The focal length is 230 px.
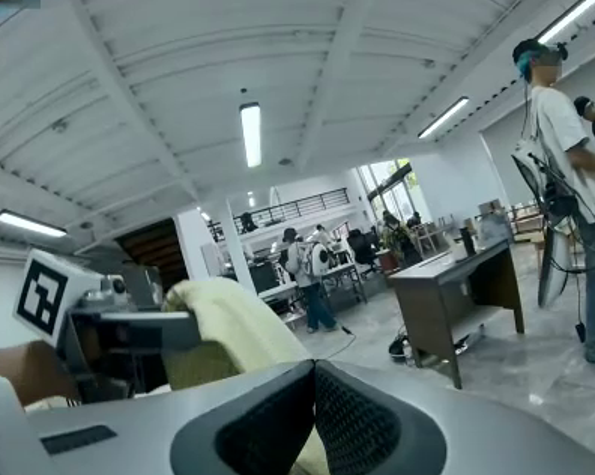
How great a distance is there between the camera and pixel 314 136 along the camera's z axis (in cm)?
310.3

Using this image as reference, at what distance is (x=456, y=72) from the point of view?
2.30 metres

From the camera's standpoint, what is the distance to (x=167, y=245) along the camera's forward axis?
4.24m

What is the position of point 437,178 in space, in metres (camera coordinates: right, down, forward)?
(3.008, -1.331, 4.326)

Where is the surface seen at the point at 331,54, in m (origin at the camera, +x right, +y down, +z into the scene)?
(0.290, -1.771, 1.868)

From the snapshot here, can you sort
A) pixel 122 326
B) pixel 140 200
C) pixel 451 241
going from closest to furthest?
1. pixel 122 326
2. pixel 451 241
3. pixel 140 200

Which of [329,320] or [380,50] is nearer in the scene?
[380,50]

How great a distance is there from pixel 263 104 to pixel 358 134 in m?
1.95

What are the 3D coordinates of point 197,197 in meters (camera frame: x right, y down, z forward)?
(-1.718, -0.692, 3.771)

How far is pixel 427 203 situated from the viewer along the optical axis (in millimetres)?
4615

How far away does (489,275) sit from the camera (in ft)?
4.56

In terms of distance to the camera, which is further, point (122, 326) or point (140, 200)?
point (140, 200)

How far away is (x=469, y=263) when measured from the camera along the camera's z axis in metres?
1.12

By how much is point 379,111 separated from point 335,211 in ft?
7.48

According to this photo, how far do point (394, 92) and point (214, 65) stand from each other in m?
2.37

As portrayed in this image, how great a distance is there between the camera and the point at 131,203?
137.57 inches

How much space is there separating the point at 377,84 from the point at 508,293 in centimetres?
275.8

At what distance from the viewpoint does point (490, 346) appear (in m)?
1.25

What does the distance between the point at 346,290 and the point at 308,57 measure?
359.2 cm

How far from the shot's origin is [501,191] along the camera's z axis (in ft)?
11.08

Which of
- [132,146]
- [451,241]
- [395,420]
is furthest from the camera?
[132,146]

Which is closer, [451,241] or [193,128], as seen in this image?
[451,241]

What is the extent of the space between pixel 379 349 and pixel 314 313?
132.8 centimetres
